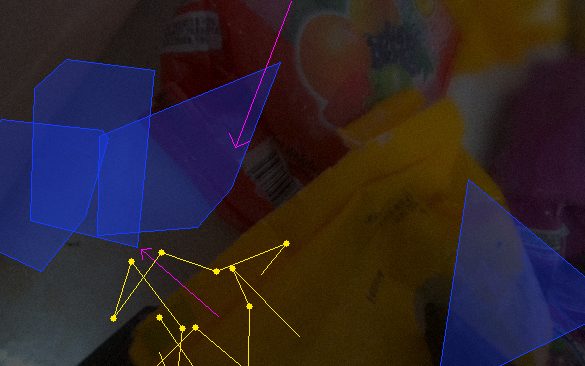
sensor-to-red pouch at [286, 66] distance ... 10.6 cm
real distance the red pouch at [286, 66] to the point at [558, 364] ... 24.6 cm
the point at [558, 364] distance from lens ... 18.5 cm
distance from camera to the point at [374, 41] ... 11.8 cm
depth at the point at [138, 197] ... 12.7 cm
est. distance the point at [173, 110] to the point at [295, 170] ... 5.6 cm
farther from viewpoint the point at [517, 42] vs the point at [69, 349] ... the point at [517, 42]
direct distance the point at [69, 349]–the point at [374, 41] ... 17.5 cm
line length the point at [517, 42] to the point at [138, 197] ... 24.2 cm
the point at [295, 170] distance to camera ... 12.6 cm
